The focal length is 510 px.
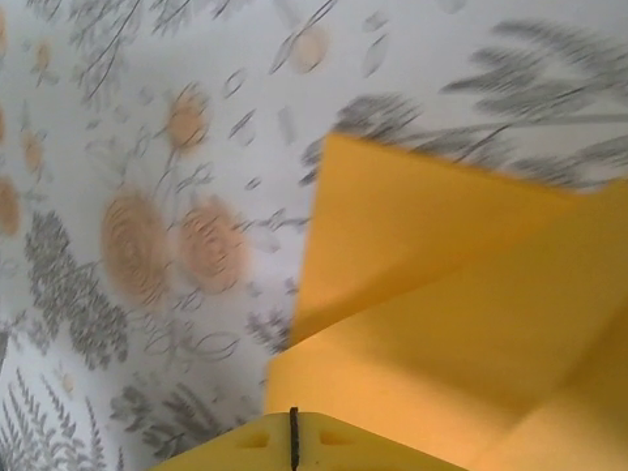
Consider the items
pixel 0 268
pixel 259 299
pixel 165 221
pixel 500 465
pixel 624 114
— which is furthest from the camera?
pixel 0 268

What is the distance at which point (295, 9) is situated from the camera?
4.81 inches

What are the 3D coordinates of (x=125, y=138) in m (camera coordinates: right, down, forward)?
(-0.064, -0.033, 0.171)

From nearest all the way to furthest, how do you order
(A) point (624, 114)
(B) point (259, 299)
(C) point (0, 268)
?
(A) point (624, 114) < (B) point (259, 299) < (C) point (0, 268)

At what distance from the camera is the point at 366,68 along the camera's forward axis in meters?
0.113

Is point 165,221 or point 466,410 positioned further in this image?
point 165,221

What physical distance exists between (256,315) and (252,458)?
74 millimetres

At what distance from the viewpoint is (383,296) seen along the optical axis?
11.9 cm

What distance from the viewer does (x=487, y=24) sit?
0.097 m

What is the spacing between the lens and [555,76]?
9.1 cm

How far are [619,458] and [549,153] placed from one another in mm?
57

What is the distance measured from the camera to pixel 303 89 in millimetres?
124

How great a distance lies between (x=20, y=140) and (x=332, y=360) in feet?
0.586

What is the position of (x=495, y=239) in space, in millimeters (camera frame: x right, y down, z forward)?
(35, 1, 101)

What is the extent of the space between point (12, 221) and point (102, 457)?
118 mm

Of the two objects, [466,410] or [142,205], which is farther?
[142,205]

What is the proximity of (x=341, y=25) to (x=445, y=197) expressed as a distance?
0.046 m

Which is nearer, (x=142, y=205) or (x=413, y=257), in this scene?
(x=413, y=257)

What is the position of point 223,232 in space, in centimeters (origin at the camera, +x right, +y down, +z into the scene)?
(-2.6, -0.1, 14.8)

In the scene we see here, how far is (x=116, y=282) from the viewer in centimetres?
18.7

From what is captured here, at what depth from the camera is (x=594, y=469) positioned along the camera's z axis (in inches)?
3.80

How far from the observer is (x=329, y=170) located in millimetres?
123

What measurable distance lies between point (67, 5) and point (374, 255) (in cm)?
15.0
